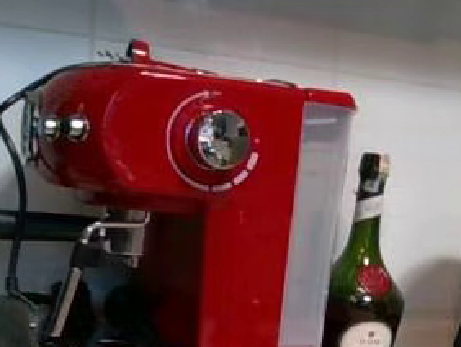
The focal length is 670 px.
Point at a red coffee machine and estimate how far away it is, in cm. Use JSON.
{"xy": [213, 172], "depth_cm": 49.4}
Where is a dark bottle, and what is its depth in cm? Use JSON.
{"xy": [367, 303], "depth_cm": 68.3}
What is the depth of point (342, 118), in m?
0.534
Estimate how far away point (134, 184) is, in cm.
47.9
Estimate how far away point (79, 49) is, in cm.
65.6
